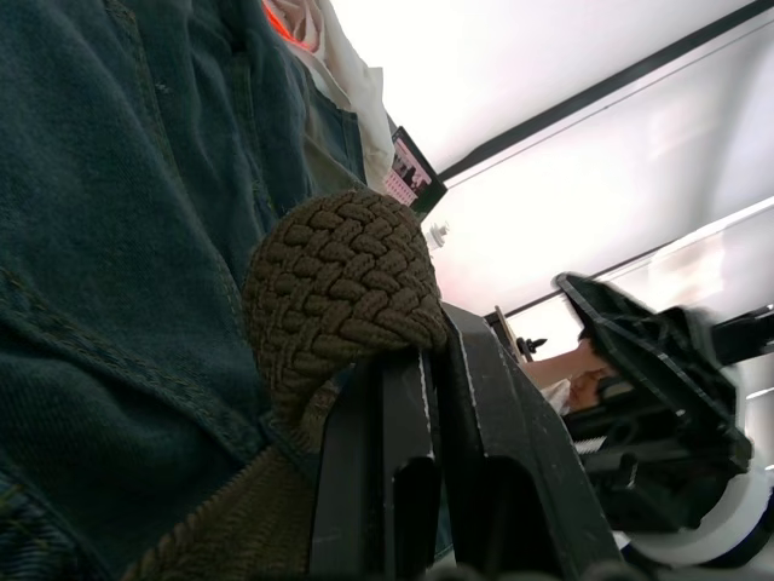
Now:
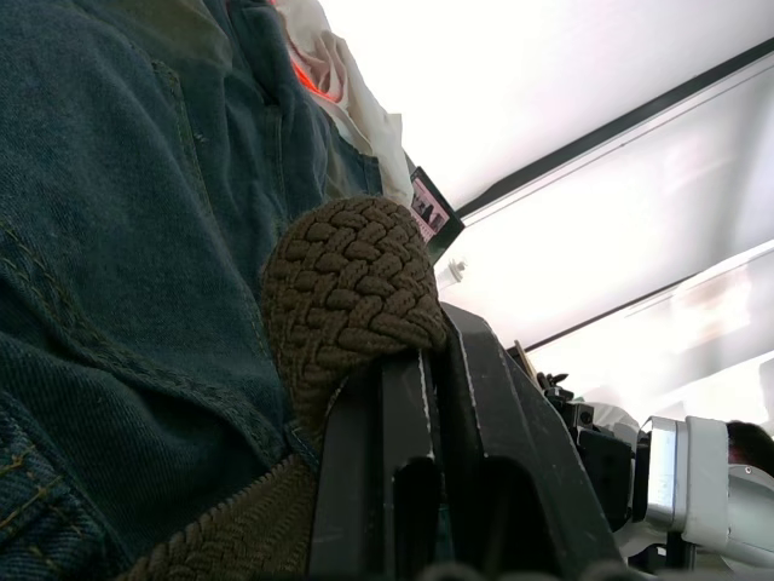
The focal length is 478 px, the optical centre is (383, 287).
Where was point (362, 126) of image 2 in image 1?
[340, 79]
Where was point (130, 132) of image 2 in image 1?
[81, 81]
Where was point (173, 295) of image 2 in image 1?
[138, 270]
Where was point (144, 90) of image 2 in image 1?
[98, 32]
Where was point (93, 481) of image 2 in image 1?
[47, 489]
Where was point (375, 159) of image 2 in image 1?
[354, 115]
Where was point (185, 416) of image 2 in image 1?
[155, 407]
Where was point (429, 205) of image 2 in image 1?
[411, 167]
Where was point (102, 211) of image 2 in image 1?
[49, 173]
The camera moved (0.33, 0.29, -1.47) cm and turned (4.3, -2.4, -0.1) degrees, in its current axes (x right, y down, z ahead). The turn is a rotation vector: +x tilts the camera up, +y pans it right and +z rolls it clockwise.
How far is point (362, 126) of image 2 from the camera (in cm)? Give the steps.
Match in image 1: (340, 79)
Lens distortion: small
With the camera's turn undone = (340, 79) rotated by (-4.3, 2.4, 0.1) degrees = (361, 121)
Disparity in y = 121 - 126 = -5 px, too small to triangulate
Depth: about 62.1 cm
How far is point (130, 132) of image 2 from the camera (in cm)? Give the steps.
Match in image 1: (81, 81)
Lens distortion: small
With the camera's turn undone = (81, 81) rotated by (-4.3, 2.4, 0.1) degrees = (117, 126)
Disparity in x = 117 - 130 = -13 px
Pixels from centre = 117 - 383 = -266 px
Depth = (focal length * move right - pixels from centre * move ahead) / disparity = (478 * 0.33 - (-266) * (-1.47)) / (-13) = (157.74 - 391.02) / (-13) = -233.28 / (-13) = 17.9 cm
